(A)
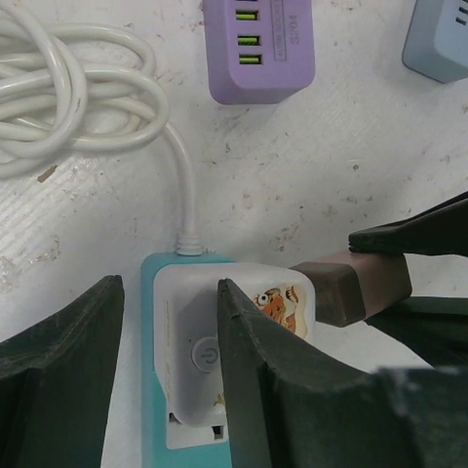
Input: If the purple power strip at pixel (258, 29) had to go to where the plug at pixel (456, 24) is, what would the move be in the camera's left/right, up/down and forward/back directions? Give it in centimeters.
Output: Right 12.1 cm, up 1.9 cm, forward 3.1 cm.
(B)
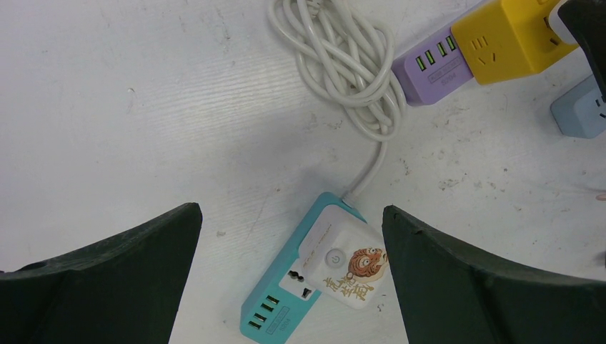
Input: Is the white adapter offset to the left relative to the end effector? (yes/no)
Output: No.
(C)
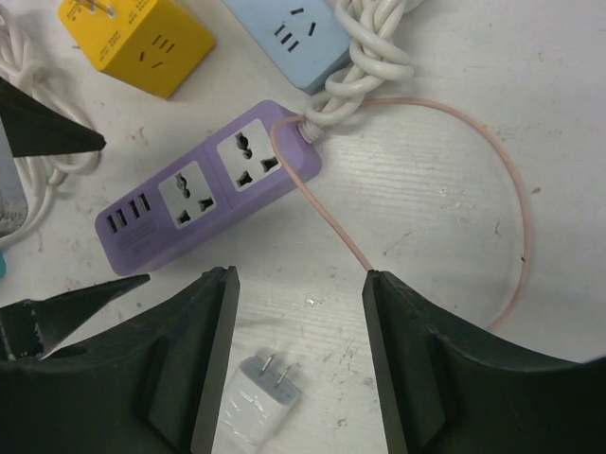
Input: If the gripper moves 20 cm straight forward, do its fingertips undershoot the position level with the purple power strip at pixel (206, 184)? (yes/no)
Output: No.
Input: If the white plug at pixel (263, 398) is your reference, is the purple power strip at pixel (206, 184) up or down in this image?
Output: Up.
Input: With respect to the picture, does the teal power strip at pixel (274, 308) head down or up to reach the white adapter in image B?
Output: Up.
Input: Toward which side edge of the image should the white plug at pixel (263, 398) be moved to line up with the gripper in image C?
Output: Right.
